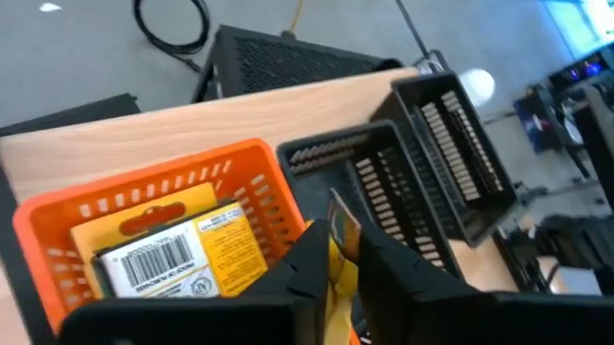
Please estimate how far the orange tray @ (59,216) lies from the yellow packet @ (338,251). Report lengths in inches.
4.6 in
Depth to the yellow packet @ (338,251), please. Report lengths in inches.
4.0 in
how far behind the spot at (52,224), depth-wise, is the spot at (61,45) in inches?
37.3 in
Along the viewing direction, how far away is the orange tray @ (59,216) in inches?
5.0 in
Between the spot at (483,83) and the spot at (413,285), which is at greater depth?
The spot at (483,83)
How much distance lies between the spot at (309,246) and the spot at (483,83), point to point in inches?
20.2 in
Estimate how far from the lens the spot at (309,246) is. Report lengths in inches.
3.2 in
distance from the spot at (100,287) to the spot at (413,285) in inches?
5.4 in
